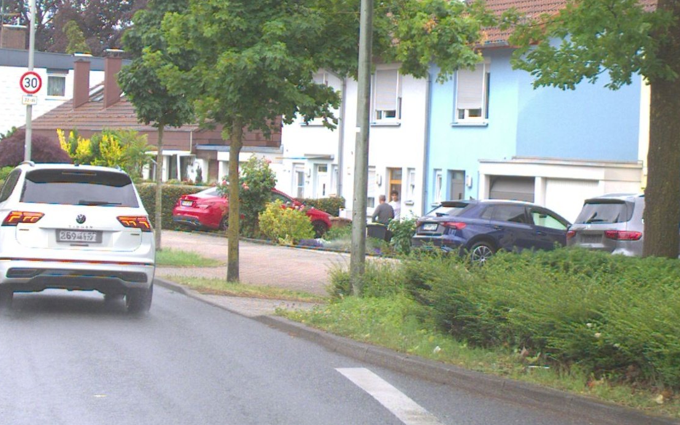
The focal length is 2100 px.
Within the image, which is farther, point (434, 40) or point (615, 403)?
point (434, 40)

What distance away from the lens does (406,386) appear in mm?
15405

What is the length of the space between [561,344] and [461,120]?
124 feet

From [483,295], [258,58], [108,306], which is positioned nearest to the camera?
[483,295]

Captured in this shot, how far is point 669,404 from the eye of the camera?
13.3 m

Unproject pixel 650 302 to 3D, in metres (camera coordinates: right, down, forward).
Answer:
(2.07, 0.60, 14.06)

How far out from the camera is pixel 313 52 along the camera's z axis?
3083 cm

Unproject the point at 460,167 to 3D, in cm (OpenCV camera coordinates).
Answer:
(302, -112, 5264)

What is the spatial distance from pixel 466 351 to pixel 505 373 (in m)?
1.30

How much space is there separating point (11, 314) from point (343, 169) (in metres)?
38.2

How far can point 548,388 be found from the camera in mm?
14163

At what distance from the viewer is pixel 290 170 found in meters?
62.7

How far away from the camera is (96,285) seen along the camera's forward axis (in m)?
22.5

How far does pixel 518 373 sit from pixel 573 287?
730mm

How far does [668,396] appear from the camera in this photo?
1357cm

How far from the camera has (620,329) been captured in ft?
46.3

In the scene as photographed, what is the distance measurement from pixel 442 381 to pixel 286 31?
48.1ft

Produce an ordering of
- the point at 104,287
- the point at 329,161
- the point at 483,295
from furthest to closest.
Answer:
the point at 329,161 → the point at 104,287 → the point at 483,295

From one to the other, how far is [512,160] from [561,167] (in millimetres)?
2319

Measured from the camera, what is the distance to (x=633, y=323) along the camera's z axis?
13793mm

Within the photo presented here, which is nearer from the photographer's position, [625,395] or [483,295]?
[625,395]

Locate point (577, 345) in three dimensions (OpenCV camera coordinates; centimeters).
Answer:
(162, 90, 1443)

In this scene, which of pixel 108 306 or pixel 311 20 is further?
pixel 311 20
